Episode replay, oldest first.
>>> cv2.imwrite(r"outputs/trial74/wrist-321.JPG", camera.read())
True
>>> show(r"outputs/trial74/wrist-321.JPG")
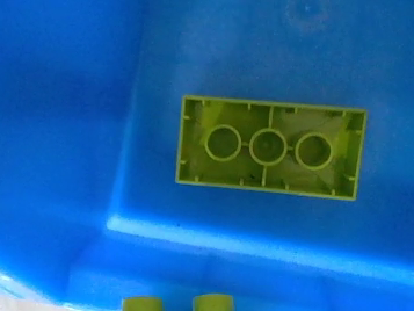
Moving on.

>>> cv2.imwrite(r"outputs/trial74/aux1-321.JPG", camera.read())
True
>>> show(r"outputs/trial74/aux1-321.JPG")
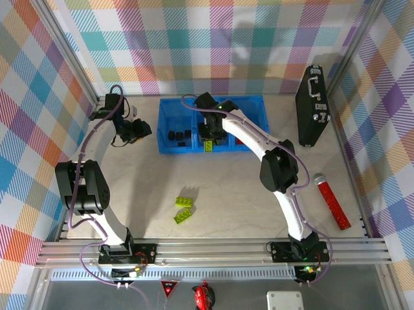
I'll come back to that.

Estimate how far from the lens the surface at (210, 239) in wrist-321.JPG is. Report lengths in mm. Approx. 187 millimeters.
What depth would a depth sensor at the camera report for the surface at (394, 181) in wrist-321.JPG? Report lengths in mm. Approx. 182 millimeters.
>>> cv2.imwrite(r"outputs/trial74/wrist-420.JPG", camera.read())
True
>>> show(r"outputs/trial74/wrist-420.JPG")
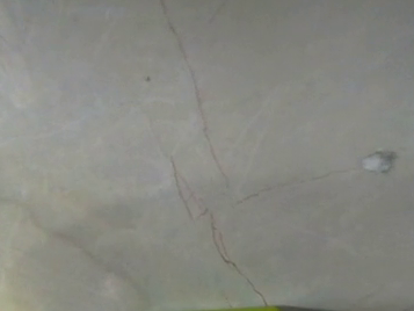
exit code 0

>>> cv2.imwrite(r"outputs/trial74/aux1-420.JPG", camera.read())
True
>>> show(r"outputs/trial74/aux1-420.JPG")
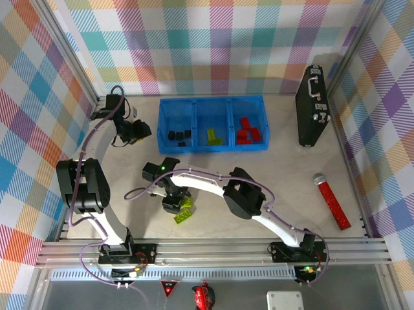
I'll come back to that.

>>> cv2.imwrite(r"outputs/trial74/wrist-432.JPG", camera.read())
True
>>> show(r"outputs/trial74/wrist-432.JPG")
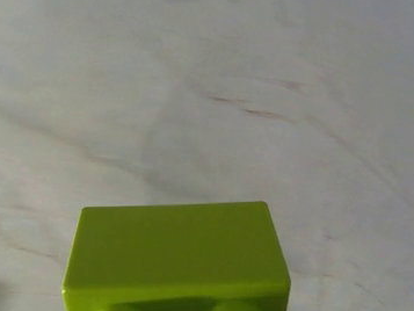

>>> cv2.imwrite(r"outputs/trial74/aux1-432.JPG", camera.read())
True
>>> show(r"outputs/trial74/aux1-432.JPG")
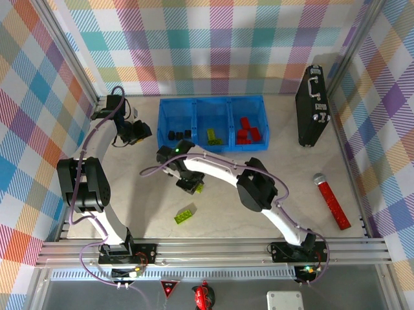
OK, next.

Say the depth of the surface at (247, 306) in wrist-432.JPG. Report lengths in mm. Approx. 65 millimeters.
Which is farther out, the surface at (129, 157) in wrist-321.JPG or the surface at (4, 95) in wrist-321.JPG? The surface at (129, 157) in wrist-321.JPG.
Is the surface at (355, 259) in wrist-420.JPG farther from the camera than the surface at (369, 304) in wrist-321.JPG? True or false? False.
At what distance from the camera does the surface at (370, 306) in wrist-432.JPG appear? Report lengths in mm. Approx. 154 millimeters.
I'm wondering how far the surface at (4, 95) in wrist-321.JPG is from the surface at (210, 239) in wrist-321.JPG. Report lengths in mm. Approx. 114 millimeters.
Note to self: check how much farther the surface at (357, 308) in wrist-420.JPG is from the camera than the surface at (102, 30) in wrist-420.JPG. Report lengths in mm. Approx. 21 millimeters.
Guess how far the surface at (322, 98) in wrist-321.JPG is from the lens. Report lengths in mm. Approx. 183 millimeters.
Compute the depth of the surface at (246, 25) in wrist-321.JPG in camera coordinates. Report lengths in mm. Approx. 184 millimeters.
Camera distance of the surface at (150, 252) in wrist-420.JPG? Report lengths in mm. Approx. 85 millimeters.
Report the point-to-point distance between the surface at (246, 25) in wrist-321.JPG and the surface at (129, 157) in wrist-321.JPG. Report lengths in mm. Approx. 70 millimeters.
